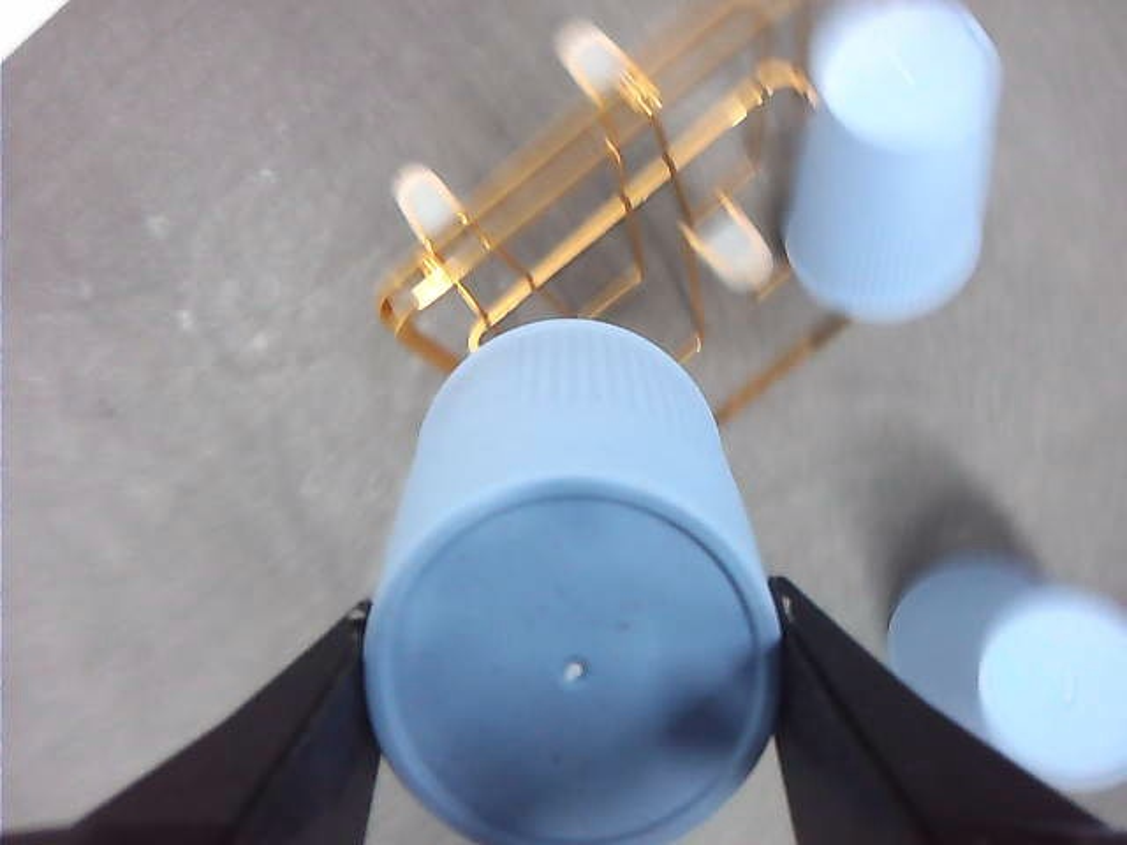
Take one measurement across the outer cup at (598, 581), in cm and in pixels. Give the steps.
Real size ~ 4.9 cm
Edge pixels: (382, 584), (764, 579)
Size in pixels = sqrt((764 - 382)**2 + (584 - 579)**2) = 382 px
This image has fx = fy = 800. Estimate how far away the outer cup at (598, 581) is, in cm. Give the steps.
Distance = focal length * real size / size in pixels = 800 * 4.9 / 382 = 10.3 cm
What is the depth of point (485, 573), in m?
0.102
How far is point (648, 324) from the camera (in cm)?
43.4
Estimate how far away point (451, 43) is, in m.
0.497
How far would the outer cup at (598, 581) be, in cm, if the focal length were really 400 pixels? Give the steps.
Distance = focal length * real size / size in pixels = 400 * 4.9 / 382 = 5.1 cm
